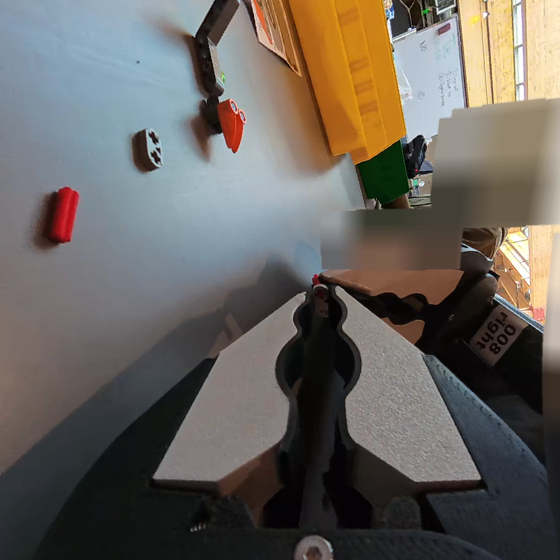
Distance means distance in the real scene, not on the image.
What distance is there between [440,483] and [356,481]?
18 mm

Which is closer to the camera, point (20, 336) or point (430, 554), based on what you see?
point (430, 554)

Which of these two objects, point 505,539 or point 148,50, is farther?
point 148,50

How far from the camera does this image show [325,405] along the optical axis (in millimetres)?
201

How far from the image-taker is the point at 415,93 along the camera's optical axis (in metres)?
3.440

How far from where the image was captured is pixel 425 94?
342.5 cm

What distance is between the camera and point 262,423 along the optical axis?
2.88 inches

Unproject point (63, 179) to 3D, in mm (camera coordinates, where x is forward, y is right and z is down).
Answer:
(110, -60, -27)

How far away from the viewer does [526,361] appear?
199 millimetres

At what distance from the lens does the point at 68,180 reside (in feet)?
0.366

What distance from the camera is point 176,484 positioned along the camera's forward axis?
0.062 metres

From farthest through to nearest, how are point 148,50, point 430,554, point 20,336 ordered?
point 148,50, point 20,336, point 430,554

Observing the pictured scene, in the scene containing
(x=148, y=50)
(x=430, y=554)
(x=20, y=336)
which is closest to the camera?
(x=430, y=554)

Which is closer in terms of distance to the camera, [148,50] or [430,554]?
[430,554]

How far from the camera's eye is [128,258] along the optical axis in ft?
0.401

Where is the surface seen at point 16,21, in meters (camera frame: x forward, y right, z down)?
(0.112, -0.070, -0.068)

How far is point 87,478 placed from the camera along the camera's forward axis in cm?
6.6

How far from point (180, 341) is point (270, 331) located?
0.044 meters

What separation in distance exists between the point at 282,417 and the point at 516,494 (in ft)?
0.160

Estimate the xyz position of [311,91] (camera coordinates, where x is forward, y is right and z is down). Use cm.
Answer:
(46.2, 4.5, -23.3)

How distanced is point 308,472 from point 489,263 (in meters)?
0.174

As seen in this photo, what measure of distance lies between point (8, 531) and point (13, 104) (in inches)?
4.05
